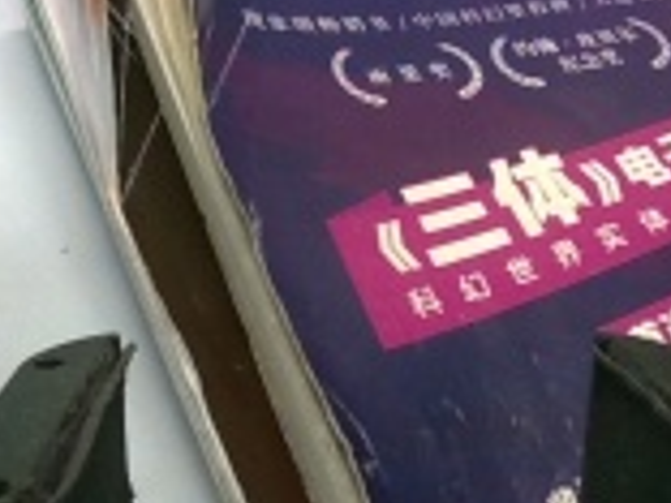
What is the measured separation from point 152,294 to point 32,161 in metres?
0.043

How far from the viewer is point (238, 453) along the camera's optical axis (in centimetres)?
13.0

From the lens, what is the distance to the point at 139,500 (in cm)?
13.3

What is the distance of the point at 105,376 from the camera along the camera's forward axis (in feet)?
0.295

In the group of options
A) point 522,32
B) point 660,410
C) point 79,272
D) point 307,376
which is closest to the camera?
point 660,410

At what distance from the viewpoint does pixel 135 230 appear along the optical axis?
14.7 centimetres

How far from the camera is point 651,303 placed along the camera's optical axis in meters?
0.151

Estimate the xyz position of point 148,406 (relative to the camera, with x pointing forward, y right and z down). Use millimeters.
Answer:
(142, -29, 24)

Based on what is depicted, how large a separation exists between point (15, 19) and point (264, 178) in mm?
75

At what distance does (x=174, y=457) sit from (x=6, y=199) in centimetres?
5.7

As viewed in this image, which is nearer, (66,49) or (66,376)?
(66,376)

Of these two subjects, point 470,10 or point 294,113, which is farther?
point 470,10

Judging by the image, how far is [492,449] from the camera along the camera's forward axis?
129 mm

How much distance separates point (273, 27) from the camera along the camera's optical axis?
0.166 meters

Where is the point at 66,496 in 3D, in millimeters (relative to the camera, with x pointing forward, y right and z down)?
(70, -21, 19)

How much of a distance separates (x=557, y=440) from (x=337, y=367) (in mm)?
32

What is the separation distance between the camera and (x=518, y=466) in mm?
127

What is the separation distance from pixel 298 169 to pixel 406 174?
1.8 centimetres

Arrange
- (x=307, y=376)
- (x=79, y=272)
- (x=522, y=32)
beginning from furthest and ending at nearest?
1. (x=522, y=32)
2. (x=79, y=272)
3. (x=307, y=376)

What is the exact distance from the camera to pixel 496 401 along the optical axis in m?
0.133

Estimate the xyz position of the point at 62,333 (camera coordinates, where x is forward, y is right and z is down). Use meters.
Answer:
(0.147, -0.044, 0.013)

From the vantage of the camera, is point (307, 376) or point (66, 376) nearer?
point (66, 376)

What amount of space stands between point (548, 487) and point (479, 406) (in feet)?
0.051
